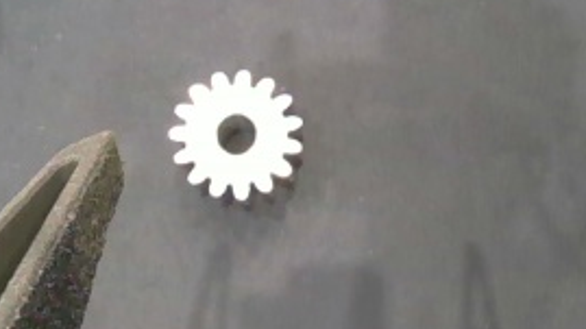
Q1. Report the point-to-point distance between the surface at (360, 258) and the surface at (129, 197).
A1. 10.0 centimeters

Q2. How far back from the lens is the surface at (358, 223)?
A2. 29.7 centimeters

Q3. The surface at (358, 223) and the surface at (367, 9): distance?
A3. 9.3 centimeters

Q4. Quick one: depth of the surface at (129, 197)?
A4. 30.1 centimeters

